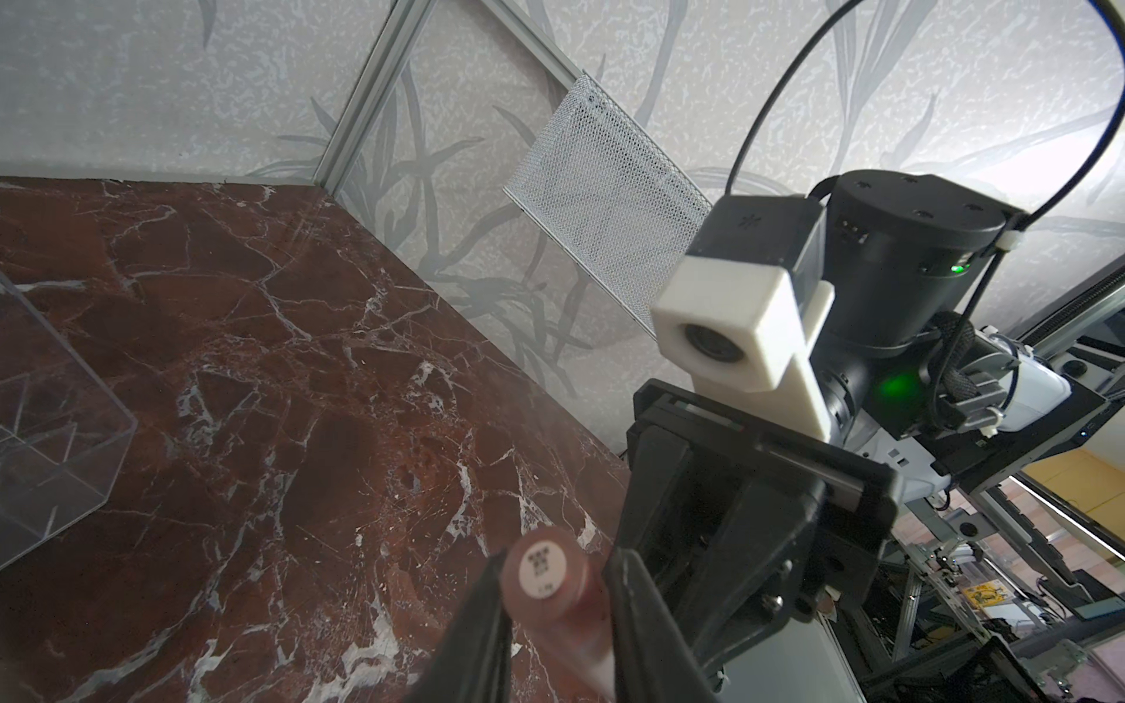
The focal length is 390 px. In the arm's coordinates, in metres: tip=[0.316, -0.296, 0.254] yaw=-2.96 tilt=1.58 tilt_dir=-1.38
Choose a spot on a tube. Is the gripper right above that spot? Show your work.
Tube: pixel (544, 563)
Spot straight below the gripper: below the image
Gap right in the image ~ -0.012 m
Gap up in the image ~ -0.009 m, ignoring height (the point only appears above the landing spot because of the viewpoint)
Image right, in the arm's axes = (cos(yaw), sin(yaw)) = (cos(-2.96), sin(-2.96)) = (-0.984, -0.181)
Image up, in the arm's axes = (-sin(yaw), cos(yaw)) = (0.181, -0.984)
Move = gap right * image right + gap up * image up = -0.012 * (-0.984, -0.181) + (-0.009) * (0.181, -0.984) = (0.010, 0.011) m
Target = tip + move = (0.316, -0.296) + (0.010, 0.011) = (0.326, -0.285) m
Length of the move = sqrt(0.010**2 + 0.011**2) = 0.015 m
Lined up (within 0.02 m)? 0.015 < 0.02, so yes
